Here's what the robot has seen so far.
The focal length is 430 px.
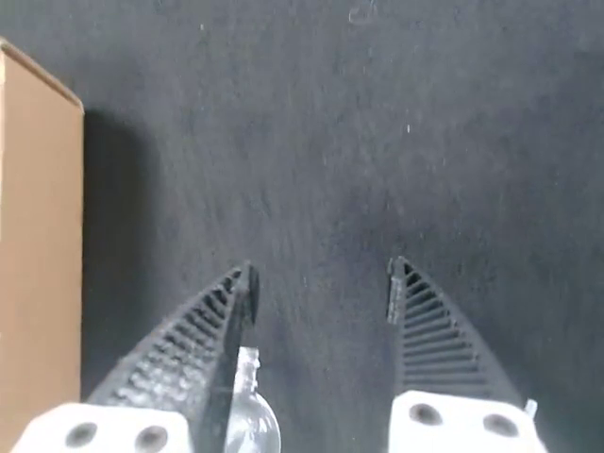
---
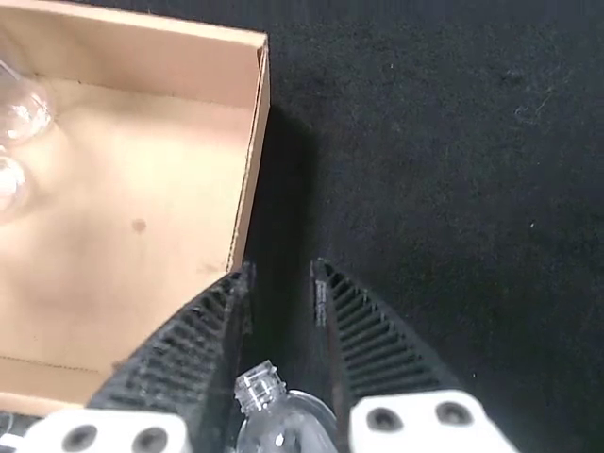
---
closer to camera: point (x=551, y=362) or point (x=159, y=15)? Point (x=551, y=362)
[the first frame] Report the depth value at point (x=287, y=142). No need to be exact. Approximately 19cm
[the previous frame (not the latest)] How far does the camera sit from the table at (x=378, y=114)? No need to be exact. Approximately 18cm
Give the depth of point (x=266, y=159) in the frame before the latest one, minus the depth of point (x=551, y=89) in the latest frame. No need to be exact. -3cm
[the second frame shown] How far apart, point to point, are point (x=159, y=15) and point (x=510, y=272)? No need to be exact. Approximately 22cm
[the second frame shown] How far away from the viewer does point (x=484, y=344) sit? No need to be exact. Approximately 19cm
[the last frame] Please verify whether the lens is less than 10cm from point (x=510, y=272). No
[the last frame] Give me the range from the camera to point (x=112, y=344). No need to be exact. Approximately 19cm
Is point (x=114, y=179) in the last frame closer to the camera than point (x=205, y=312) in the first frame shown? No
